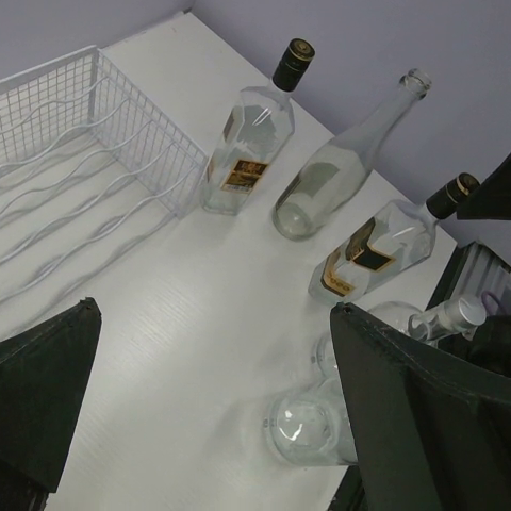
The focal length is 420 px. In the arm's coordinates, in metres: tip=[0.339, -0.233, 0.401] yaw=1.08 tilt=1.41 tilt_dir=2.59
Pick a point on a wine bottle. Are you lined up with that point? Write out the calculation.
Wine bottle: at (395, 240)
Going straight down, the gripper lands at: (118, 441)
Error right in the picture ~ 0.274 m
Error up in the picture ~ 0.207 m
Picture right, in the arm's axes = (cos(yaw), sin(yaw)) = (cos(1.08), sin(1.08)) = (0.471, 0.882)
Picture up, in the arm's axes = (-sin(yaw), cos(yaw)) = (-0.882, 0.471)
Move = error right * picture right + error up * picture up = 0.274 * (0.471, 0.882) + 0.207 * (-0.882, 0.471) = (-0.054, 0.339) m
Target = tip + move = (0.339, -0.233) + (-0.054, 0.339) = (0.285, 0.106) m
Length of the move = sqrt((-0.054)**2 + 0.339**2) = 0.343 m
Lined up (within 0.02 m)? 0.343 >= 0.02, so no
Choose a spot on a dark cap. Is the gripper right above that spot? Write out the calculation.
Dark cap: at (442, 204)
Going straight down, the gripper lands at: (118, 441)
Error right in the picture ~ 0.282 m
Error up in the picture ~ 0.209 m
Picture right, in the arm's axes = (cos(yaw), sin(yaw)) = (cos(1.08), sin(1.08)) = (0.471, 0.882)
Picture up, in the arm's axes = (-sin(yaw), cos(yaw)) = (-0.882, 0.471)
Move = error right * picture right + error up * picture up = 0.282 * (0.471, 0.882) + 0.209 * (-0.882, 0.471) = (-0.052, 0.347) m
Target = tip + move = (0.339, -0.233) + (-0.052, 0.347) = (0.287, 0.114) m
Length of the move = sqrt((-0.052)**2 + 0.347**2) = 0.351 m
Lined up (within 0.02 m)? 0.351 >= 0.02, so no
